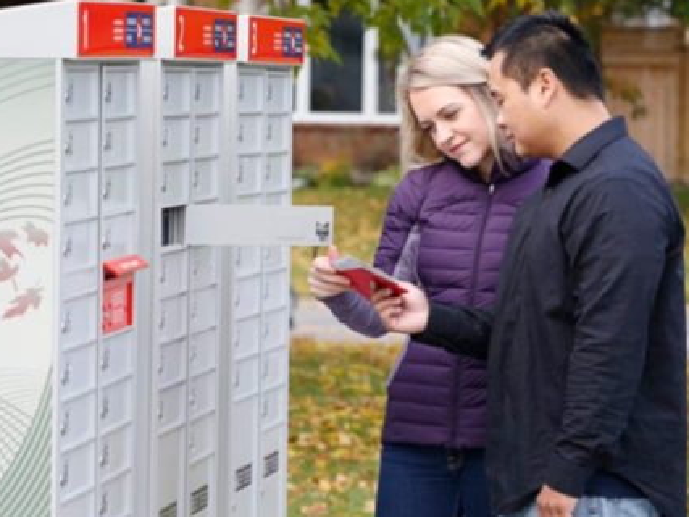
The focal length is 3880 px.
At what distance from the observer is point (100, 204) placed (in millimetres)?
8743

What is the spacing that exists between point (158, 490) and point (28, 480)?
1.38 m

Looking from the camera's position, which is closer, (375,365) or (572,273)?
(572,273)

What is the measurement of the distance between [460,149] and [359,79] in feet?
162

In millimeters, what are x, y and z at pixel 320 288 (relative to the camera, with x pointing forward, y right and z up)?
(8846, -55, -68)

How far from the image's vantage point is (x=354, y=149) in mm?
56577

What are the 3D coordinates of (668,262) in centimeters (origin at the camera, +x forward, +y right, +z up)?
(784, 66, -1)

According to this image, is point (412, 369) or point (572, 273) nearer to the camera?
point (572, 273)

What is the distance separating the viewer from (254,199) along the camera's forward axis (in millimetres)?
10858

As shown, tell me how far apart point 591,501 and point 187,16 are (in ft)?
7.54

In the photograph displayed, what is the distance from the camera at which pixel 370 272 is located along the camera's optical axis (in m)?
8.54

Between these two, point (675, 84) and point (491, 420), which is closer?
point (491, 420)

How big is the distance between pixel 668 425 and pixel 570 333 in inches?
10.8

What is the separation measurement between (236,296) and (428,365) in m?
1.46

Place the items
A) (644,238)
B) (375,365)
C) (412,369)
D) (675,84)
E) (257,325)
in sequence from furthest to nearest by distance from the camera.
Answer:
(675,84)
(375,365)
(257,325)
(412,369)
(644,238)

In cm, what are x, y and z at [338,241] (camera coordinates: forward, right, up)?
(3958, -7, 17)

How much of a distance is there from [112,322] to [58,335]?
61 centimetres

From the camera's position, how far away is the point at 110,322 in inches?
353

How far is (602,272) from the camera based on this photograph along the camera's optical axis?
24.8ft

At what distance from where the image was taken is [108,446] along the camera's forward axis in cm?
906

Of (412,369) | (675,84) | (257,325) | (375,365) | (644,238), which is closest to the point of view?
(644,238)

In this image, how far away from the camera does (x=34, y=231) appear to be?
27.5 feet

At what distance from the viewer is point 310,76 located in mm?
58432
